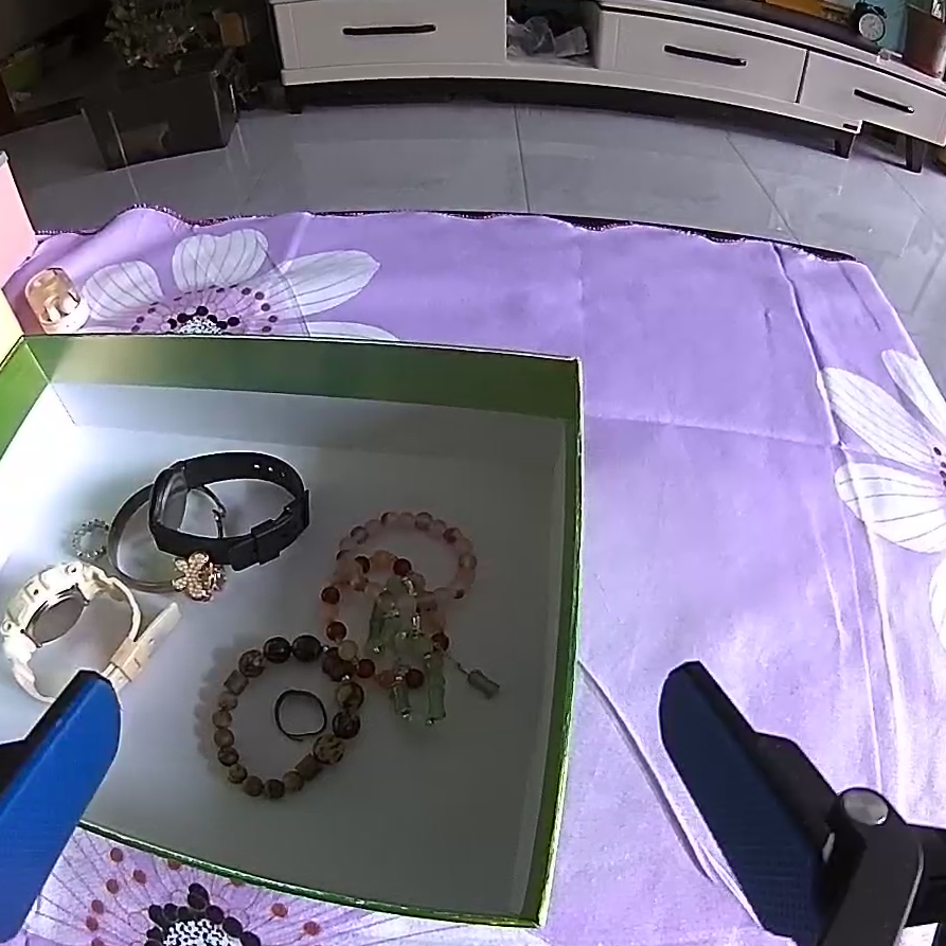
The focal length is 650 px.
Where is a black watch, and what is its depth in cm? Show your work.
Pixel: (242, 550)
Edges: (149, 511), (308, 511)
Apparent size = 308 − 149 = 159 px
Real size ≈ 7.1 cm
Distance = focal length × real size ÷ apparent size = 650 × 7.1 ÷ 159 = 29.0 cm
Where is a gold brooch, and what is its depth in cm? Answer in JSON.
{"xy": [200, 579], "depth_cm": 26.9}
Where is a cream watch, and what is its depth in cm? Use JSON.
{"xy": [53, 599], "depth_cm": 24.7}
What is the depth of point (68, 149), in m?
1.731
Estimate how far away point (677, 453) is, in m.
0.310
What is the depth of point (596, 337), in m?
0.363
